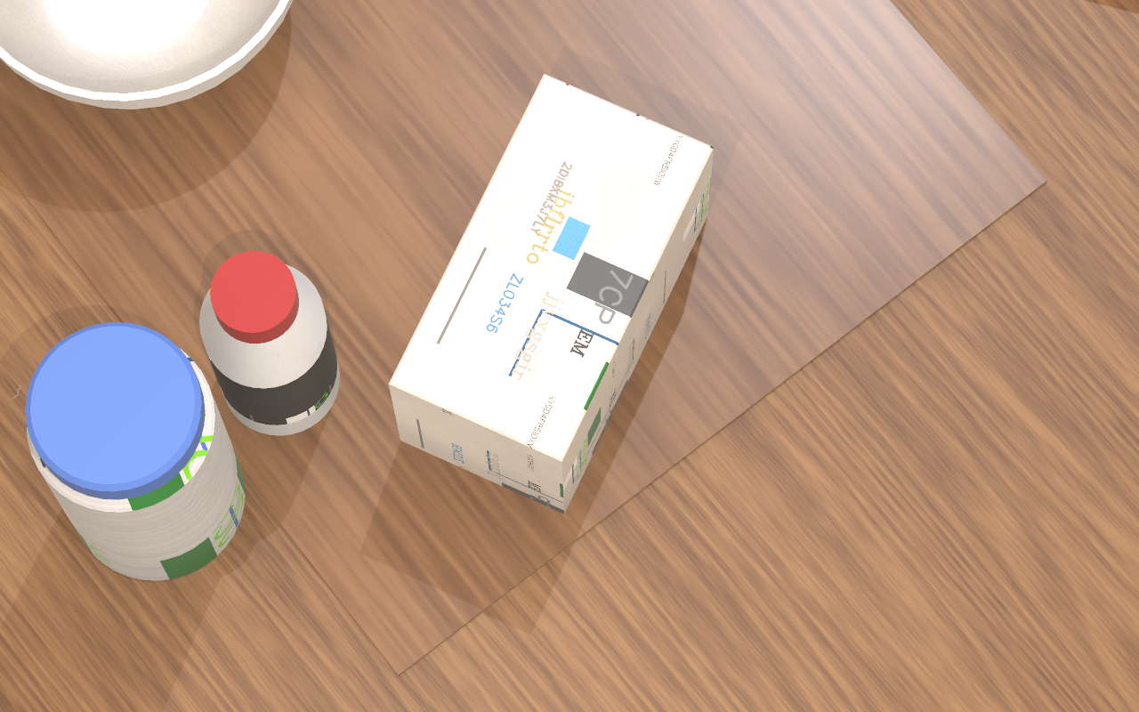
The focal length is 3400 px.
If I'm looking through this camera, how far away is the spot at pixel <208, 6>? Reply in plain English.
Around 133 cm.
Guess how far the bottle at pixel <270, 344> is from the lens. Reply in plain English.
Approximately 120 cm.
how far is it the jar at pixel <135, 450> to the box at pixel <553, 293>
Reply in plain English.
Best guess: 17 cm.
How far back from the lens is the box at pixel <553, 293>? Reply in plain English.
I'd estimate 121 cm.
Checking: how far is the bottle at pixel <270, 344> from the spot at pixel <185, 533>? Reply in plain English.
8 cm
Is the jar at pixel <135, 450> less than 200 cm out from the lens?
yep
